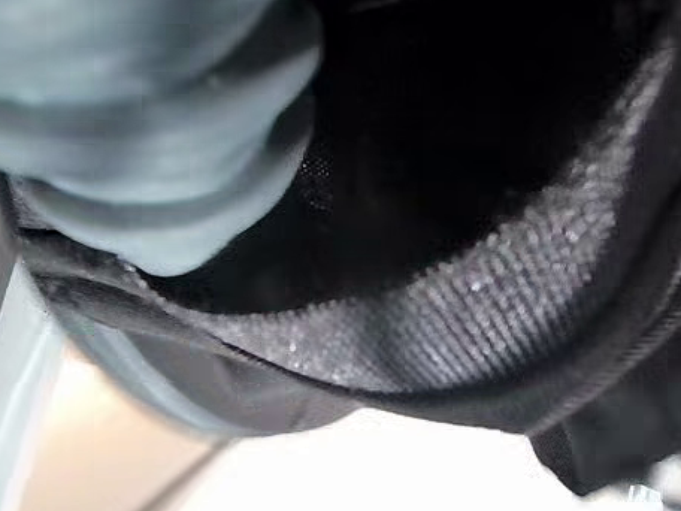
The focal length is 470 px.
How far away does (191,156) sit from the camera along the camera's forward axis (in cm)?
6.8

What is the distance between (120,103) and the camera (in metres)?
0.064

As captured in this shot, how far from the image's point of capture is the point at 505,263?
7.4cm

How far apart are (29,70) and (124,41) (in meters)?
0.013

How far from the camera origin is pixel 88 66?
2.35 inches

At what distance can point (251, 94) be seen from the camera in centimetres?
6.8

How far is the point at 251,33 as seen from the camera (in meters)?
0.066

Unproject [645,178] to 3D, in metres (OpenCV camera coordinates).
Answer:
(0.041, -0.010, 0.063)

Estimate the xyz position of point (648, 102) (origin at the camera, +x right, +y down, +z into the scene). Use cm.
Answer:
(4.5, -2.2, 6.9)

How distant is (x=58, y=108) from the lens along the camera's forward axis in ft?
0.212

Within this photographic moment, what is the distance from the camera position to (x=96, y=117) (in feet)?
0.213

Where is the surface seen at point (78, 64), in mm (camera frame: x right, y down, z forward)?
(-31, -23, 60)

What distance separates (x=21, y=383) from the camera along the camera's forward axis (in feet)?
0.788
